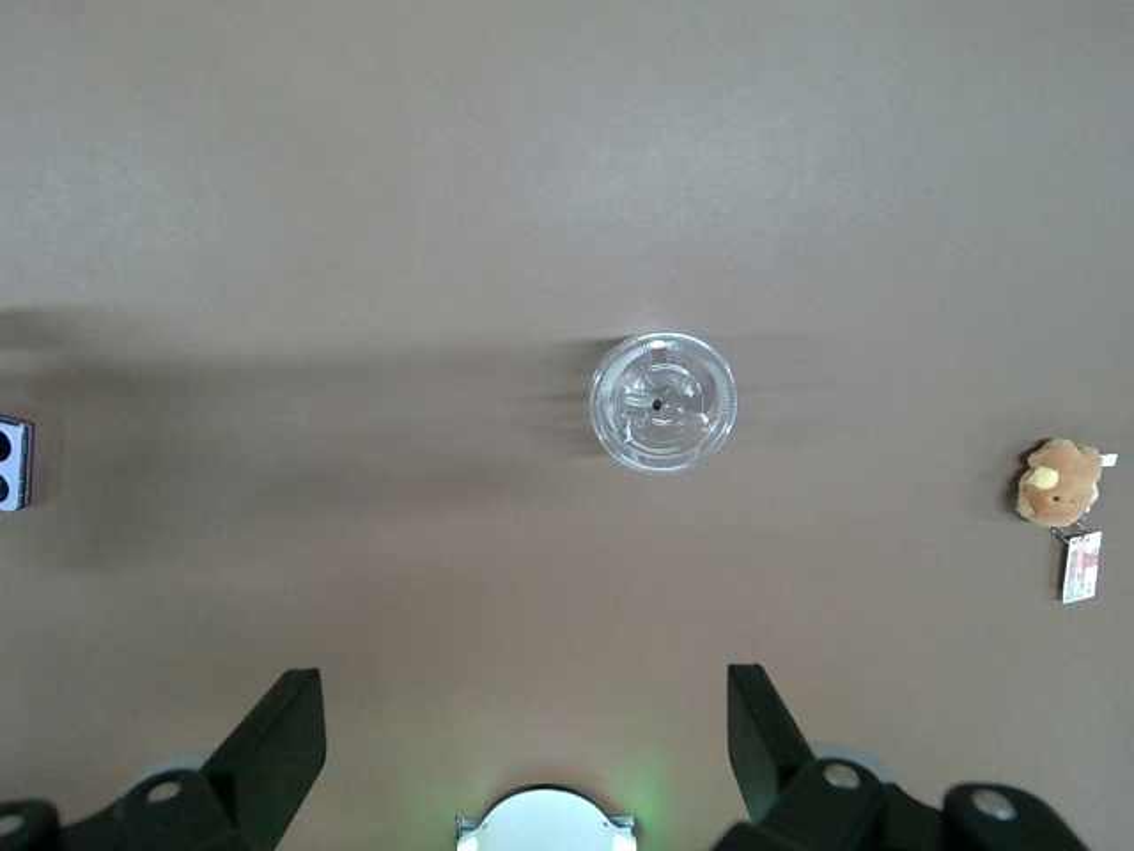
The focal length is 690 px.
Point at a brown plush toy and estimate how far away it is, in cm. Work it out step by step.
Location: (1065, 470)
Edge pixels: (1046, 525), (1073, 444)
Span in pixels = √((1073 - 1046)² + (525 - 444)²) = 85 px
True span ≈ 7.6 cm
Distance = focal length · true span / span in pixels = 690 · 7.6 / 85 = 61.7 cm
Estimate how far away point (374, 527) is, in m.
0.636
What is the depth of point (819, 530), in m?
0.634
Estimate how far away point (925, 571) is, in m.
0.644
